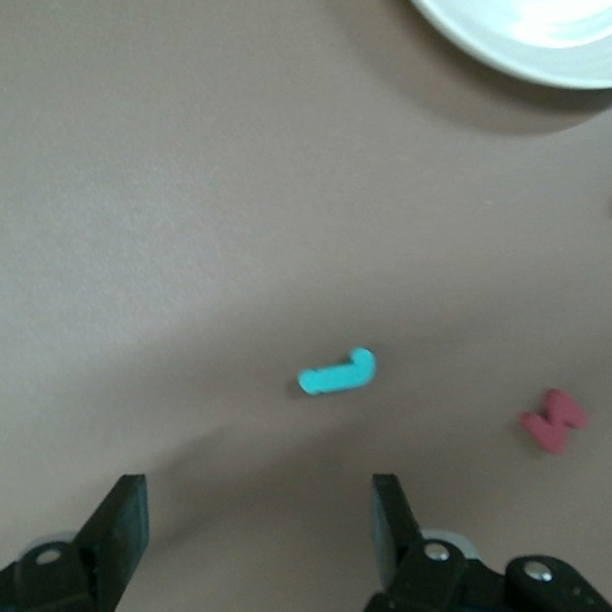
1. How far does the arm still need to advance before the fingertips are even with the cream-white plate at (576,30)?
10.0 centimeters
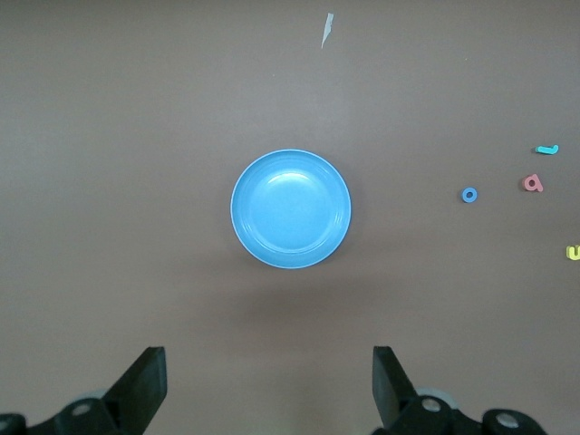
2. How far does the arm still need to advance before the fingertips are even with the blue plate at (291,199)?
43.2 centimeters
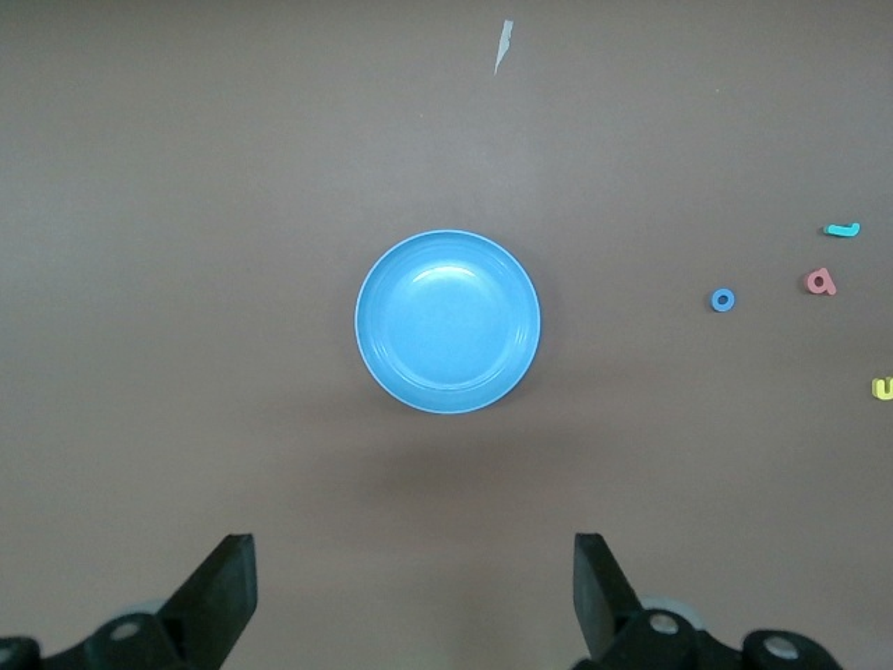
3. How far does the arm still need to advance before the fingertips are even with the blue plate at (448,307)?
43.2 centimeters
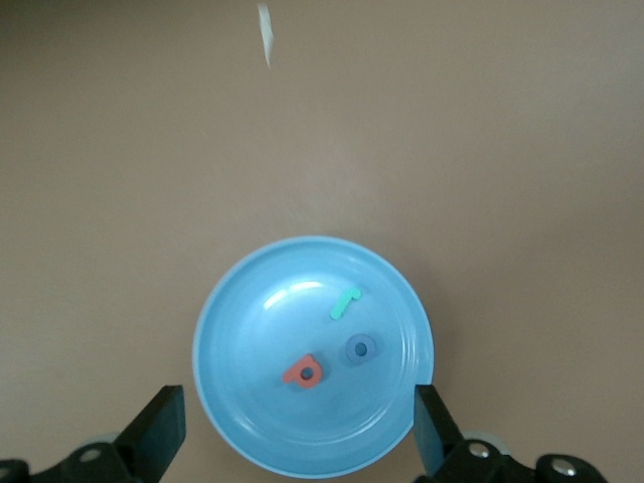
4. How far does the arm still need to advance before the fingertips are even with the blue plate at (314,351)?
16.8 centimeters
